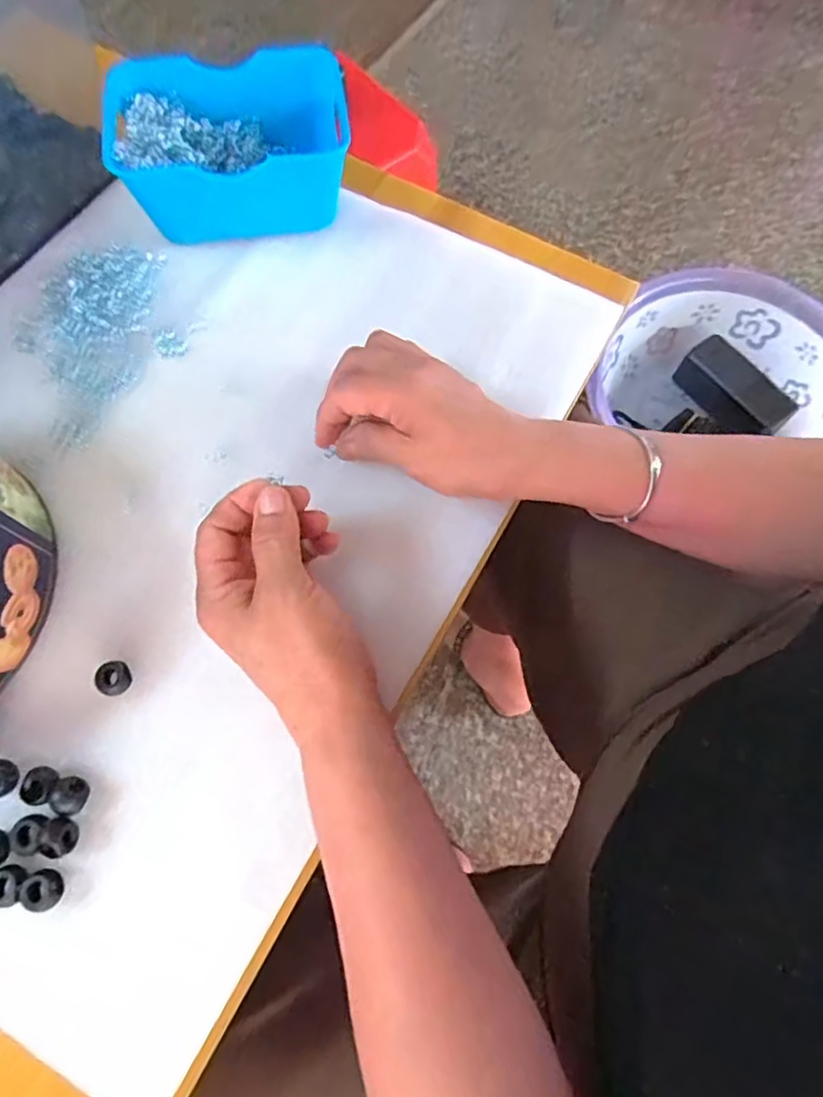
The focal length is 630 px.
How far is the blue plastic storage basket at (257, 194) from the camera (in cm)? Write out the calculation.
Edge pixels: (100, 141), (349, 141)
Actual span ≈ 16.8 cm
Apparent span = 349 - 100 = 249 px
Distance from the camera = focal length × actual span / apparent span = 630 × 16.8 / 249 = 42.5 cm
